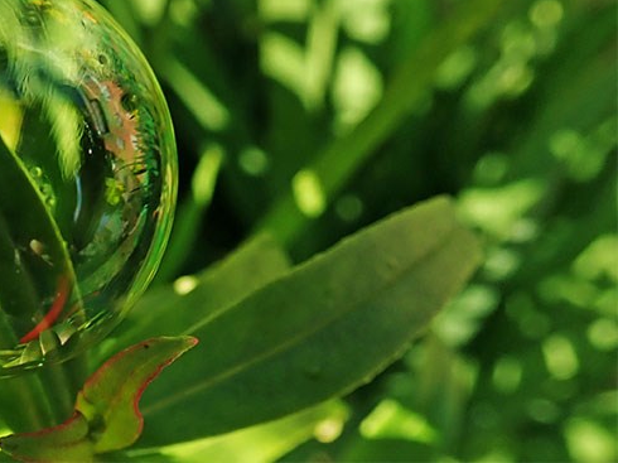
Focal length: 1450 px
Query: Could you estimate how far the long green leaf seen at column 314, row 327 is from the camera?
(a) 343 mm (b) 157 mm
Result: (b) 157 mm
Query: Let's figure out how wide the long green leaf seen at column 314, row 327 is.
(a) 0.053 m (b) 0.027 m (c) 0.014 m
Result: (c) 0.014 m
